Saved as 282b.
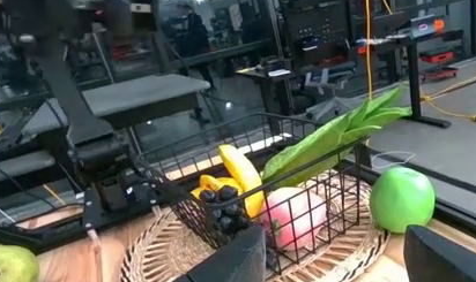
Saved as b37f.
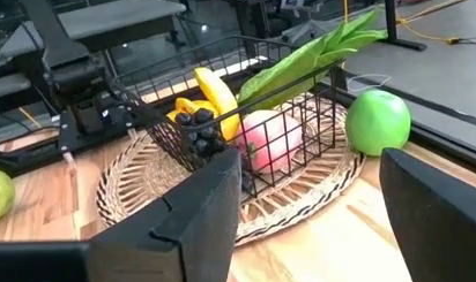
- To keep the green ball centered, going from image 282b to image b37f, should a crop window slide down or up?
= up
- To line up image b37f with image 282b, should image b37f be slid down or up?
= down
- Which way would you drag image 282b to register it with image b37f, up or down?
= up
